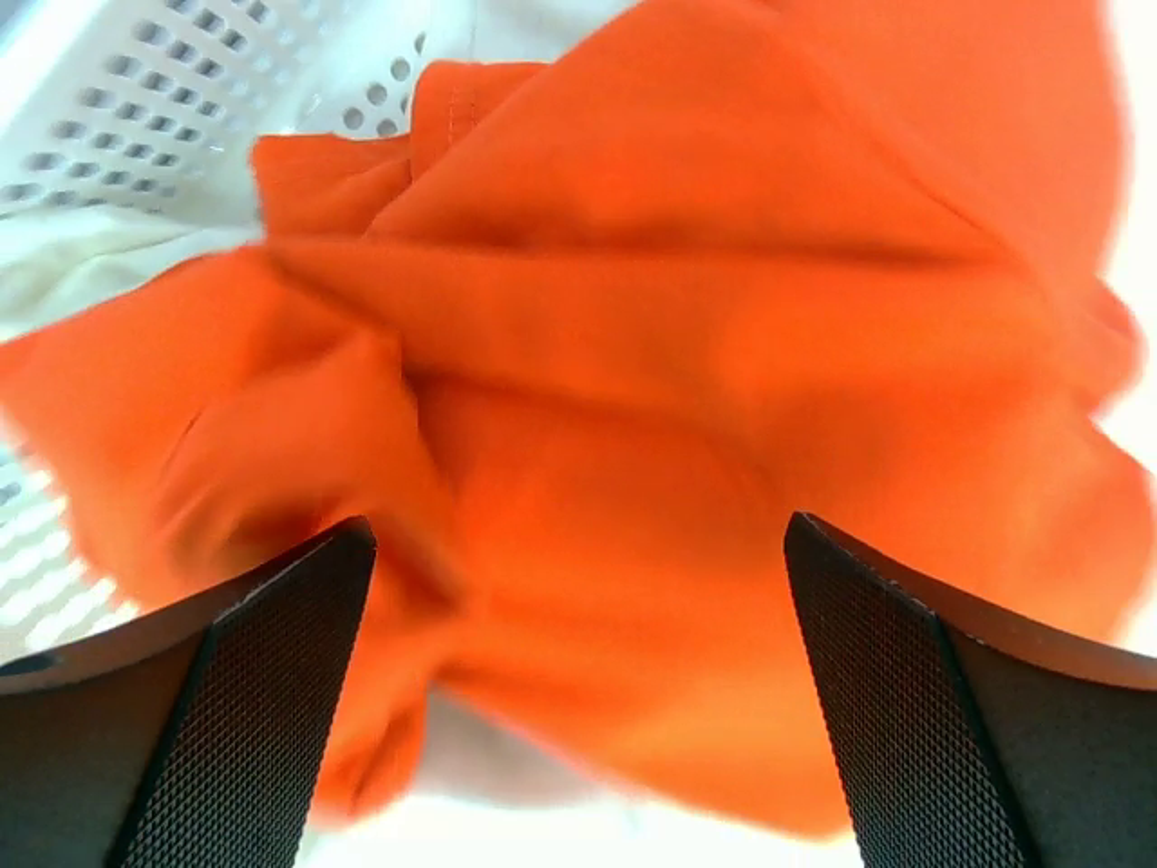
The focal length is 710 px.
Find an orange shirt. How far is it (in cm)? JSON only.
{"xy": [687, 326], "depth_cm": 15.0}
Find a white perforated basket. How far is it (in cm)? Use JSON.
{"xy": [163, 91], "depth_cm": 20.1}
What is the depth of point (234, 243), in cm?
23.4
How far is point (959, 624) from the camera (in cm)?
8.5
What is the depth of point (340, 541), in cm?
12.9
